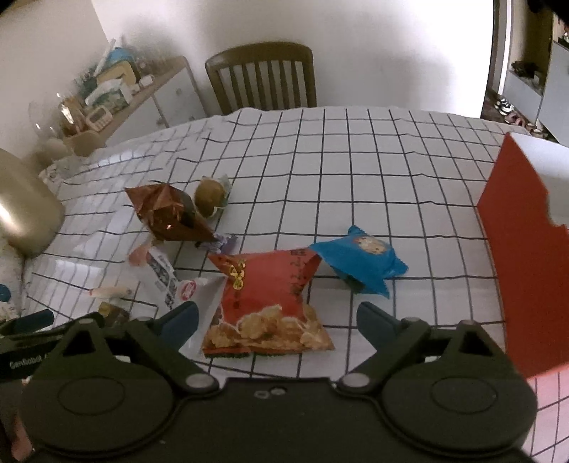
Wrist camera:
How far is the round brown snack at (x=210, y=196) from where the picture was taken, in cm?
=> 30.5 cm.
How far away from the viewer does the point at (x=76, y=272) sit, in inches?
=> 12.2 in.
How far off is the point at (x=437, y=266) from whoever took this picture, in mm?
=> 223 mm.
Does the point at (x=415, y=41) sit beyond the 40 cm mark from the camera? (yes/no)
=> Yes.
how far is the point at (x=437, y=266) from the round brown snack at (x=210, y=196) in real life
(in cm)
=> 26.1 cm.
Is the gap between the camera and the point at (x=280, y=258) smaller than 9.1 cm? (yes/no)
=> No.
